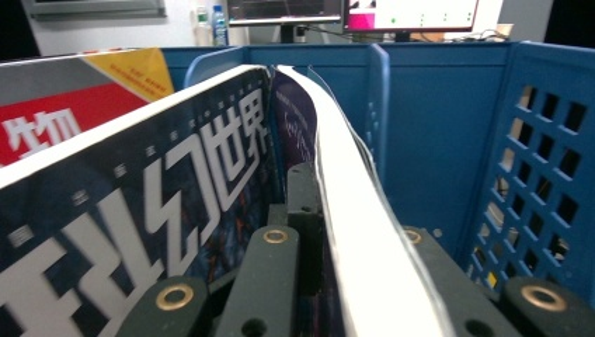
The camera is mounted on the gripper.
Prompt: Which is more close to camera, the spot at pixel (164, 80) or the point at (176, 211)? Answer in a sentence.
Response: Of the spot at pixel (164, 80) and the point at (176, 211), the one in front from the camera's view is the point at (176, 211).

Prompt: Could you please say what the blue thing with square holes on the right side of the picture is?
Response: It is the side of a blue plastic basket or crate.

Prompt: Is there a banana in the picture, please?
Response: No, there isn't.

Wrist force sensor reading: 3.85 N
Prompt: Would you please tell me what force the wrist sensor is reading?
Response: The wrist force sensor is reading 3.85 N.

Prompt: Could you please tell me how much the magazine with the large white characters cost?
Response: Sorry, the photo can't tell me.

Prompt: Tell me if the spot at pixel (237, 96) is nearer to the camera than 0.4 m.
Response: yes

